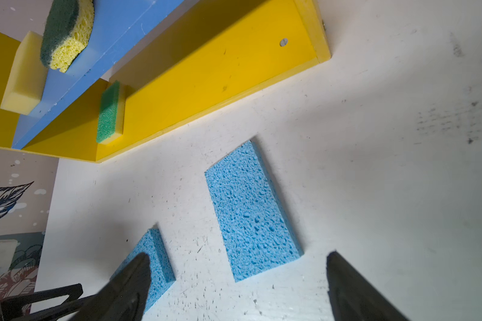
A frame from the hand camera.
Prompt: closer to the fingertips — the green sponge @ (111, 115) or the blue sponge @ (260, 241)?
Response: blue sponge

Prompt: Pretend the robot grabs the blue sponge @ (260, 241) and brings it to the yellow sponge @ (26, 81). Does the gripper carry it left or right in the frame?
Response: left

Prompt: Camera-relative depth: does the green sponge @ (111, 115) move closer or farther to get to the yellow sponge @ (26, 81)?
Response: closer

